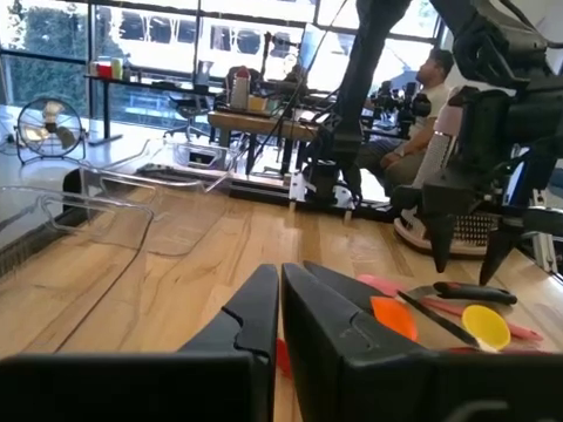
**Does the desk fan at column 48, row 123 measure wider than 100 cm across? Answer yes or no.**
No

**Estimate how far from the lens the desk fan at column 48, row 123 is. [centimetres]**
390.5 cm

